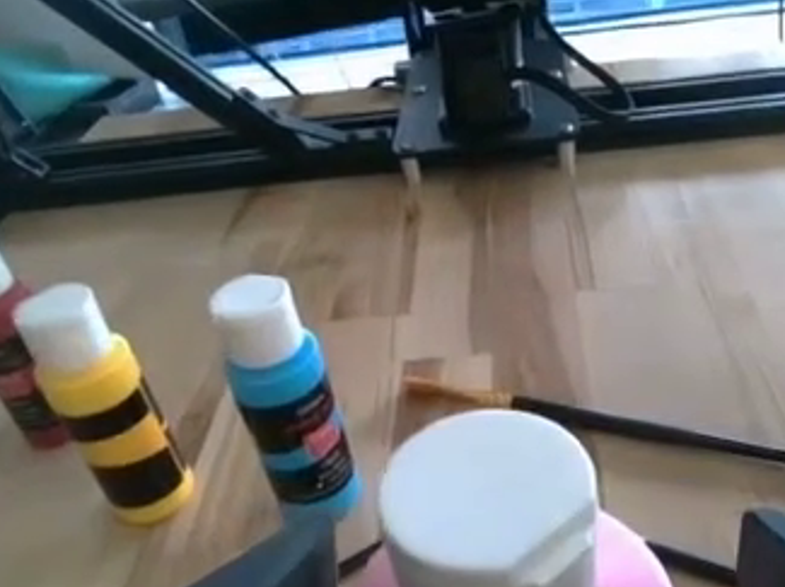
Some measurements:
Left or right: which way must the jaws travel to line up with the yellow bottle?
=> left
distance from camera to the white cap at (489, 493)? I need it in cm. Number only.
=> 9.4
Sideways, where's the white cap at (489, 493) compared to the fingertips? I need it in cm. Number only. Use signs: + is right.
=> -0.9
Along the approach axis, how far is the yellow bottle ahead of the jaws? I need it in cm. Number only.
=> 16.6
